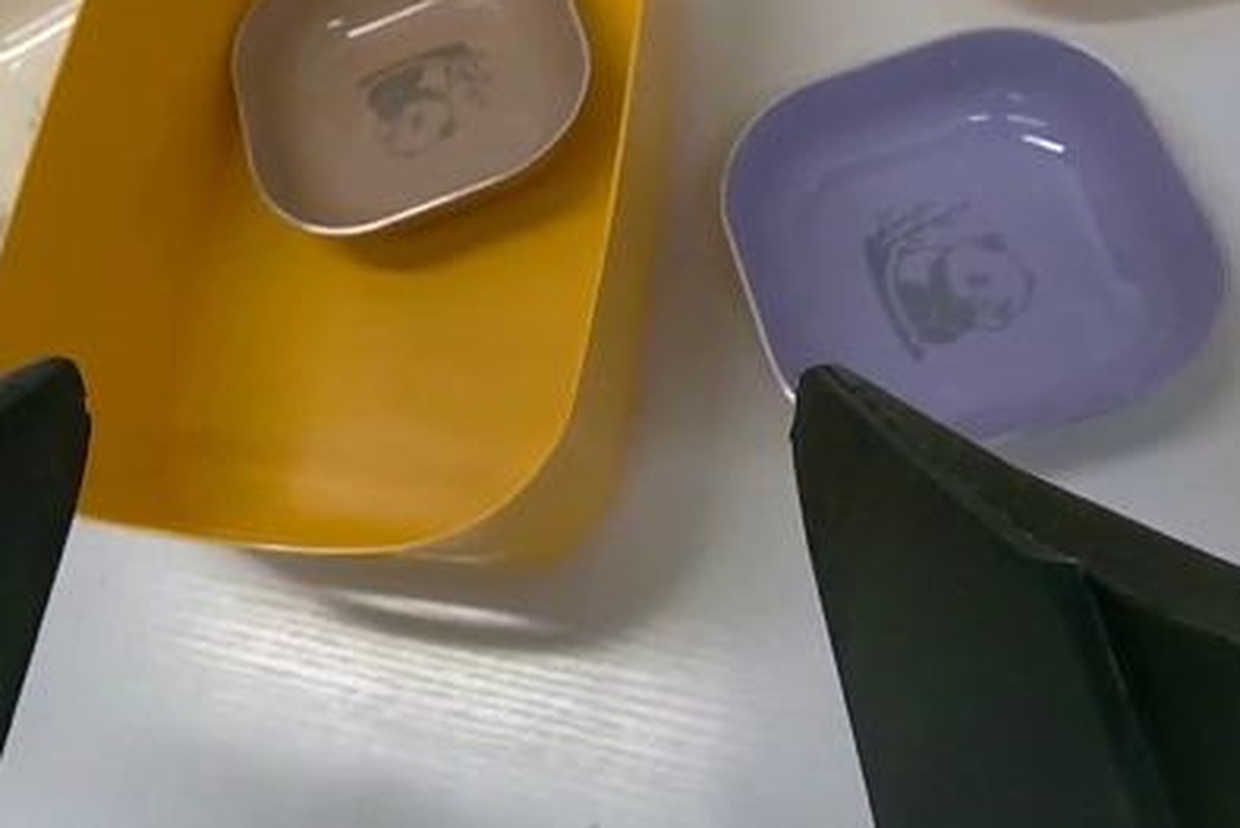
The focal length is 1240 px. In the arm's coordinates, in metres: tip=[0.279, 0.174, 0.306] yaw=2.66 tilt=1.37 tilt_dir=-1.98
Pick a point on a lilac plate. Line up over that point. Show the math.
Lilac plate: at (967, 225)
Spot straight below the gripper: (758, 701)
Offset right in the image ≈ 0.088 m
Offset up in the image ≈ 0.157 m
Image right, in the arm's axes = (cos(yaw), sin(yaw)) = (cos(2.66), sin(2.66)) = (-0.886, 0.463)
Image up, in the arm's axes = (-sin(yaw), cos(yaw)) = (-0.463, -0.886)
Move = offset right · image right + offset up · image up = 0.088 · (-0.886, 0.463) + 0.157 · (-0.463, -0.886) = (-0.151, -0.098) m
New position = tip + move = (0.279, 0.174) + (-0.151, -0.098) = (0.128, 0.076) m
Length of the move = √((-0.151)² + (-0.098)²) = 0.180 m
Lined up already (within 0.02 m)? 0.180 ≥ 0.02, so no
